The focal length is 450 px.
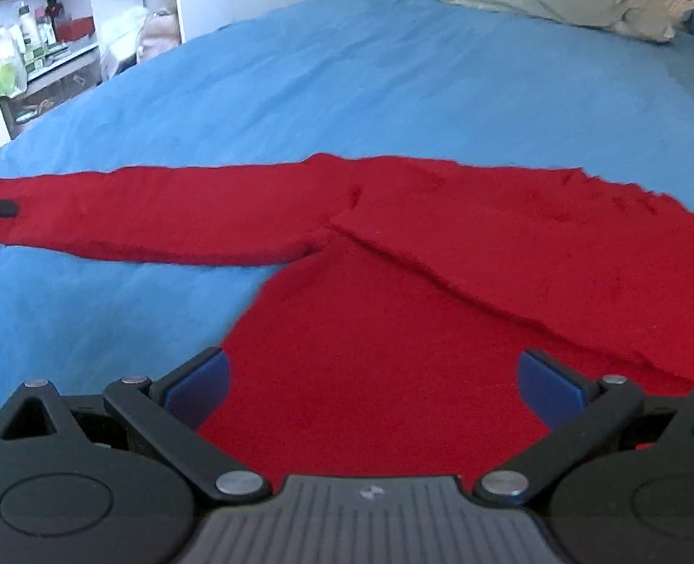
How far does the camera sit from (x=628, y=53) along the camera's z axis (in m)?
0.768

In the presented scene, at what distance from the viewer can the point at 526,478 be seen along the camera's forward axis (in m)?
0.059

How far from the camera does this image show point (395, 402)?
24.9 centimetres

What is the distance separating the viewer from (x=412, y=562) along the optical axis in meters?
0.045

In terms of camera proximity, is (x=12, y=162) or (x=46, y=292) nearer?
(x=46, y=292)

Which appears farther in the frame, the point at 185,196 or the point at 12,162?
the point at 12,162

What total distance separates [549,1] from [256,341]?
3.796ft

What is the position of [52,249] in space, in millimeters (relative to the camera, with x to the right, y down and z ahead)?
(-269, -25, 348)

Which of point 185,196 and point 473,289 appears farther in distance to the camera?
point 185,196

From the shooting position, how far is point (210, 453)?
6.8cm

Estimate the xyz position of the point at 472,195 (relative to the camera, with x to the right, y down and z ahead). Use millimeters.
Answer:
(111, -76, 384)

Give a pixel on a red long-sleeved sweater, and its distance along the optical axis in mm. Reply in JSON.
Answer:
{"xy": [424, 295], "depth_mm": 306}

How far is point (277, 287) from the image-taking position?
0.311 metres

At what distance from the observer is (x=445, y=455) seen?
0.734ft

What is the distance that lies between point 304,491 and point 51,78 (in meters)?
1.174

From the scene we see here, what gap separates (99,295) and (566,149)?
19.43 inches

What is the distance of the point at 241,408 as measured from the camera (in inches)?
9.72

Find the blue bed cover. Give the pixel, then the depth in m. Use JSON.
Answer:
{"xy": [364, 72], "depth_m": 0.612}

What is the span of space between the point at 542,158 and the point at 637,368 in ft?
0.896
